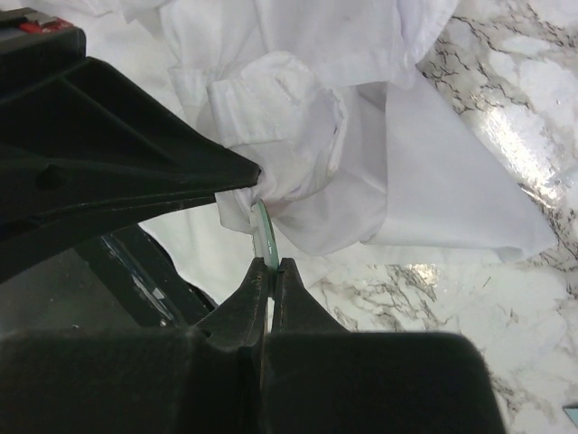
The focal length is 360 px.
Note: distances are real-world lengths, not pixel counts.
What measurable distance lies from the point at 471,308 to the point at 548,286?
6.4cm

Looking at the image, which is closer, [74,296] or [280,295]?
[280,295]

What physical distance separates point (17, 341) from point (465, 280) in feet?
1.123

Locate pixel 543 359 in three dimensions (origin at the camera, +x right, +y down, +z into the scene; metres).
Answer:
(0.230, 0.128, 0.319)

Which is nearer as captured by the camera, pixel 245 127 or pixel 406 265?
pixel 245 127

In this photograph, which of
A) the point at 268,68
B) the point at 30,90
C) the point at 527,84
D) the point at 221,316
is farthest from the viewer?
the point at 527,84

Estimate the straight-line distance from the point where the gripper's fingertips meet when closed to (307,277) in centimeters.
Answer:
22.8

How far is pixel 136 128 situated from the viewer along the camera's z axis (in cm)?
14.1

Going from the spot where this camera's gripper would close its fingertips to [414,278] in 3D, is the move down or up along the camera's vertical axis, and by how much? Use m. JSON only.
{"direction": "down", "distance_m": 0.036}

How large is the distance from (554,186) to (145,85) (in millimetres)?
377

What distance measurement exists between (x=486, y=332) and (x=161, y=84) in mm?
394

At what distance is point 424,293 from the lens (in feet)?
1.104

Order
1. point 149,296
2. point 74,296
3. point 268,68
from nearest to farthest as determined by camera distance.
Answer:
1. point 268,68
2. point 149,296
3. point 74,296

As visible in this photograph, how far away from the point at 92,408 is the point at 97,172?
0.306 ft

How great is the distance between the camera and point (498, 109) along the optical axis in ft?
0.867

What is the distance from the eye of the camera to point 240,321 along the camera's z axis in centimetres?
8.2

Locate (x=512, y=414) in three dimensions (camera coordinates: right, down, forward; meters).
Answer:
(0.221, 0.195, 0.350)

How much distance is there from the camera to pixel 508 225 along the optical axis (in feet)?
0.880

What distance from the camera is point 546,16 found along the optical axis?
0.776ft

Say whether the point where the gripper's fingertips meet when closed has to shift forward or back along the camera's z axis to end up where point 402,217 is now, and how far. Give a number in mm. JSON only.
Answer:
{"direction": "forward", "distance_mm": 120}

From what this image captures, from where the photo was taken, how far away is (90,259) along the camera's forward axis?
48.7 centimetres

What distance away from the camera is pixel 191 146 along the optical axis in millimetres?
145

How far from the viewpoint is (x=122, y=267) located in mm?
470

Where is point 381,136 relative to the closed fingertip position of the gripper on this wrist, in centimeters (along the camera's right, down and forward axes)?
(7.6, -8.4, 12.5)

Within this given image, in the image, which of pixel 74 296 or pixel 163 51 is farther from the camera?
pixel 74 296

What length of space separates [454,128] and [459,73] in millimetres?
40

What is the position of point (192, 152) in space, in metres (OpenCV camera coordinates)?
(-0.040, -0.027, 0.143)
